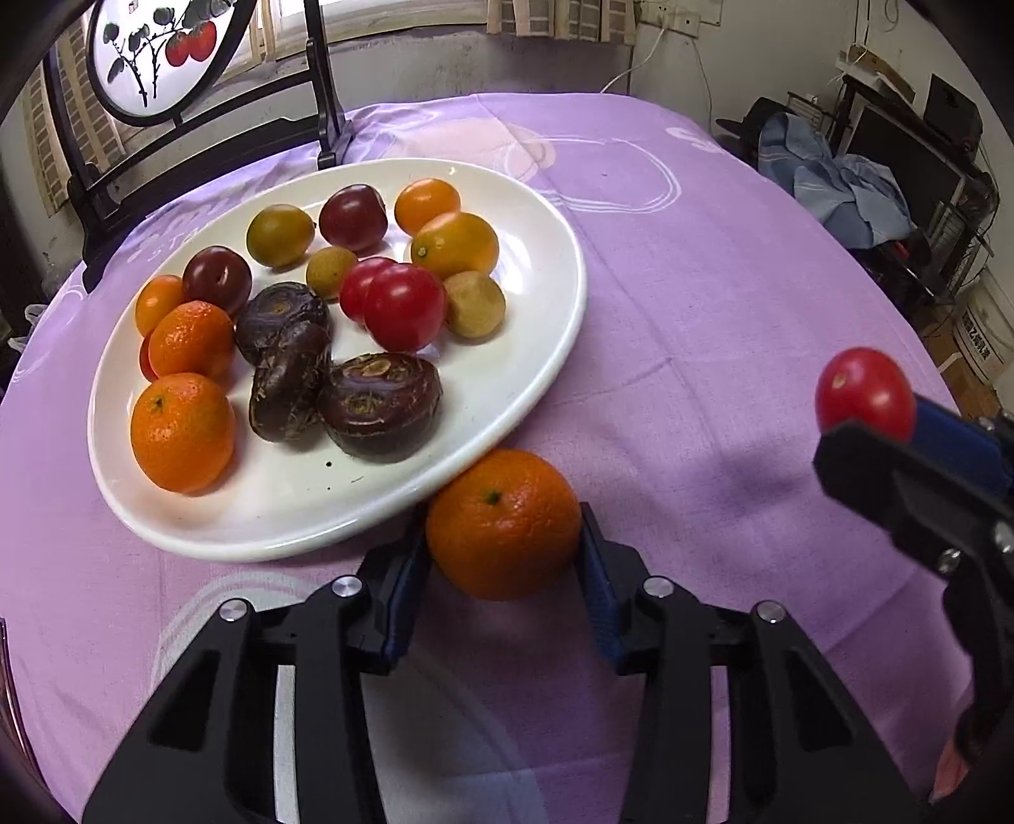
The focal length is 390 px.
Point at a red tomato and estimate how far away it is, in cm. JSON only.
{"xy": [406, 298], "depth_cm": 12.5}
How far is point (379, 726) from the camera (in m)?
0.09
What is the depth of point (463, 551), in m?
0.09
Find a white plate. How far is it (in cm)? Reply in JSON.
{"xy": [279, 502], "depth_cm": 11.8}
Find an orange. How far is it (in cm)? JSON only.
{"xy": [505, 525], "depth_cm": 9.3}
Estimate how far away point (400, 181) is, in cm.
21.6
